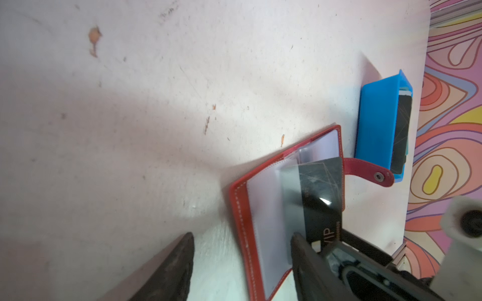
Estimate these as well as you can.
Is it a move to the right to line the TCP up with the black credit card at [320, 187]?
Yes

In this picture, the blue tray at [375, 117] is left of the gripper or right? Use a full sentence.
For alignment with the blue tray at [375, 117], the direction of travel is right.

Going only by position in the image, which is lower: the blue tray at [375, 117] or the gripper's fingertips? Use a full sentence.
In the image, the gripper's fingertips appear lower than the blue tray at [375, 117].

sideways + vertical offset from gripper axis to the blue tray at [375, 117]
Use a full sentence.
To line the gripper up with the blue tray at [375, 117] in its own frame, it should move 17.4 centimeters to the right and 2.4 centimeters up.

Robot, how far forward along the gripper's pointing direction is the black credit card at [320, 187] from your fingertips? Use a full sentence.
The along-axis distance from the fingertips to the black credit card at [320, 187] works out to 4.0 centimeters.

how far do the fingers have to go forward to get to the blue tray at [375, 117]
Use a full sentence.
In the gripper's forward direction, the gap from the tips to the blue tray at [375, 117] measures 14.6 centimeters.

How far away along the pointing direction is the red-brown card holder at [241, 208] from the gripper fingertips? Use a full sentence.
For the fingertips to be even with the red-brown card holder at [241, 208], the arm must advance 2.0 centimeters.

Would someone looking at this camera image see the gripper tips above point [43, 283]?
Yes.

